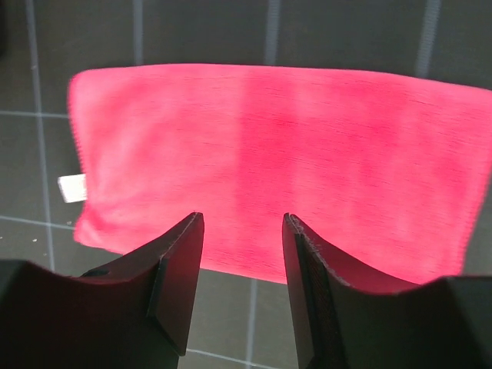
Operator: Is the gripper lined up with the pink towel @ (378,157) to within 5 cm?
Robot: no
Operator: The small white sewn label @ (72,184), relative to the gripper: left side or right side? Reply in plain English.
Robot: Aligning the TCP with the small white sewn label @ (72,184) requires a shift to the left.
Operator: Robot, how far forward along the approach axis is the small white sewn label @ (72,184) from your fingertips? In centimeters, please. A rough figure will do. Reply in plain English.
Robot: The axial distance from the jaws to the small white sewn label @ (72,184) is 9 cm.
Operator: How much approach distance remains between the fingertips and the pink towel @ (378,157)? In centimeters, please. A rough figure will do. Reply in plain English.
Robot: The axial distance from the jaws to the pink towel @ (378,157) is 6 cm.
